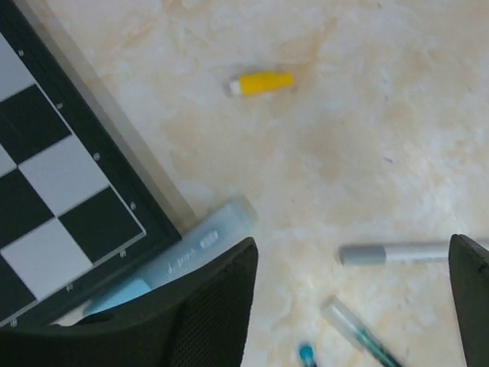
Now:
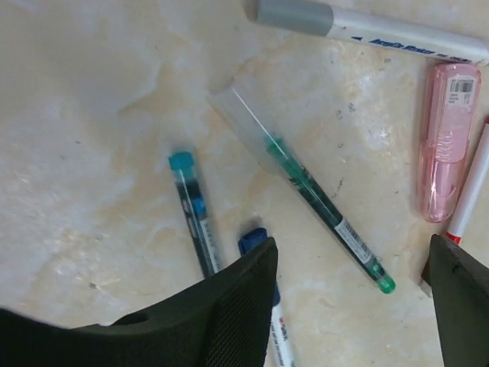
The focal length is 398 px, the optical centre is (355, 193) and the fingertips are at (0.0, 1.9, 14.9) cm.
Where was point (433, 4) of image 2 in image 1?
[449, 227]
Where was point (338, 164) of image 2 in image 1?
[404, 339]
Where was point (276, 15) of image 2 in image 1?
[353, 258]
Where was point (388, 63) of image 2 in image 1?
[426, 270]
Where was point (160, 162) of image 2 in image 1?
[294, 354]
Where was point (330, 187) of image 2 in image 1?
[400, 355]
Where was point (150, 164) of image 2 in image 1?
[289, 356]
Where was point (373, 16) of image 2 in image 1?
[411, 245]
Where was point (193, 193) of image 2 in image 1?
out of view
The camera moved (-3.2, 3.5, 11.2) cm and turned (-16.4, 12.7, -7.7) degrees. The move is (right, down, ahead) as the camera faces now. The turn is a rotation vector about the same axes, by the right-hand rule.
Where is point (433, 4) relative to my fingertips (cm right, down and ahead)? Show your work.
Same point in image 1: (449, 227)
Lens distortion: small
Without the rotation = (449, 227) rotated by (16.4, -12.7, 7.7) degrees = (362, 119)
Shift in y = 119 - 4 = 115 px
Pixels from centre = 119 - 193 = -74 px
Depth = (focal length × move down - pixels from centre × move ahead) / shift = (398 × 3.5 - (-74) × 11.2) / 115 = (1393 - (-828.8)) / 115 = 2221.8 / 115 = 19.3 cm
Right of the camera = (x - centre x) × depth / focal length = (433 - 355) × 19.3 / 398 = 3.8 cm
Down from the camera = (y - centre y) × depth / focal length = (4 - 193) × 19.3 / 398 = -9.2 cm
From the fingertips = (right, down, depth) - fingertips = (3.8, -9.2, 19.3) - (0.0, 1.9, 14.9) = (3.8, -11.1, 4.4) cm
Between the fingers? no
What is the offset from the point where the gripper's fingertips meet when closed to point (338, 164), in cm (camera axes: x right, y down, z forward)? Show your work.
Same point in image 1: (404, 339)
Lens distortion: small
Without the rotation = (404, 339) rotated by (16.4, -12.7, 7.7) degrees = (303, 218)
Shift in y = 218 - 164 = 54 px
Pixels from centre = 218 - 193 = 25 px
Depth = (focal length × move down - pixels from centre × move ahead) / shift = (398 × 3.5 - 25 × 11.2) / 54 = (1393 - 280) / 54 = 1113 / 54 = 20.6 cm
Right of the camera = (x - centre x) × depth / focal length = (338 - 355) × 20.6 / 398 = -0.9 cm
Down from the camera = (y - centre y) × depth / focal length = (164 - 193) × 20.6 / 398 = -1.5 cm
From the fingertips = (right, down, depth) - fingertips = (-0.9, -1.5, 20.6) - (0.0, 1.9, 14.9) = (-0.9, -3.4, 5.7) cm
Between the fingers? no
